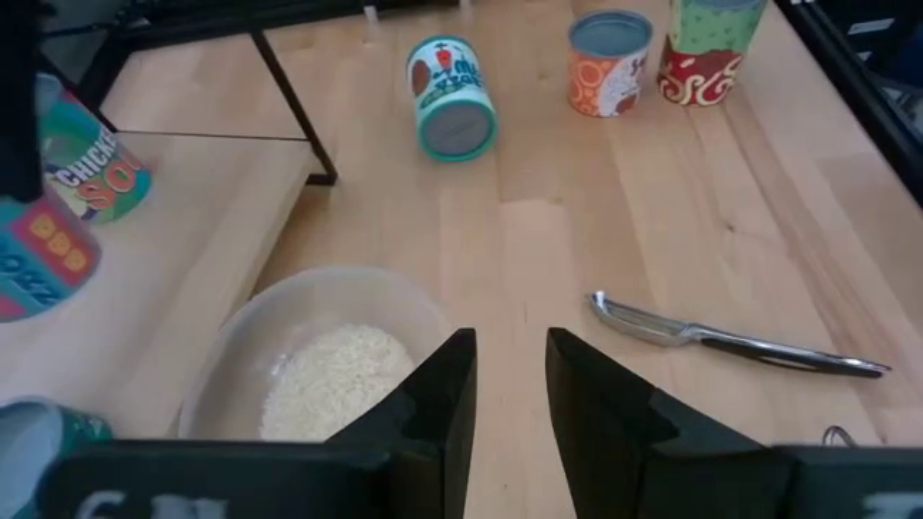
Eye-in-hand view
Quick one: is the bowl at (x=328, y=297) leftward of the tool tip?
yes
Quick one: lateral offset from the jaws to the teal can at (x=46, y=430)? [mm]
From here, 220 mm to the left.
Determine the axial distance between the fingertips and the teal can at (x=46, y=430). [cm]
Approximately 9.2 cm.
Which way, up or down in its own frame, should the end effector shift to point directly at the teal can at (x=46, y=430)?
It's down.
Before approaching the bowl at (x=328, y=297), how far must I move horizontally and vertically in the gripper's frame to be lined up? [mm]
The gripper should go 99 mm to the left and 66 mm down.
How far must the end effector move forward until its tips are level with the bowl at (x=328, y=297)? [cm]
Something like 17.6 cm.
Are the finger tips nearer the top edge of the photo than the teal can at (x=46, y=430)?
Yes.
